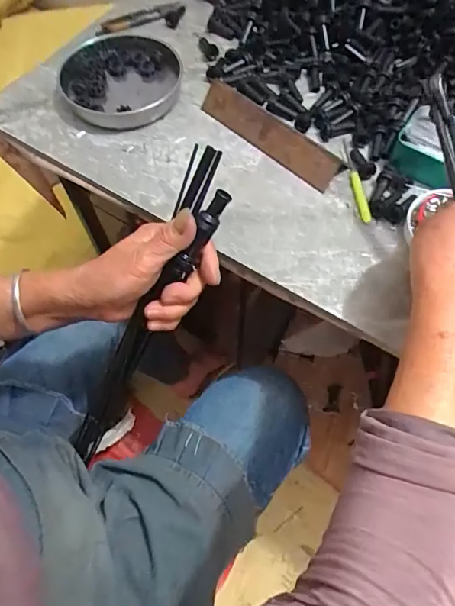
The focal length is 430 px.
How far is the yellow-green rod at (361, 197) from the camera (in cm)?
44.2
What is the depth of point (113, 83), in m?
0.508
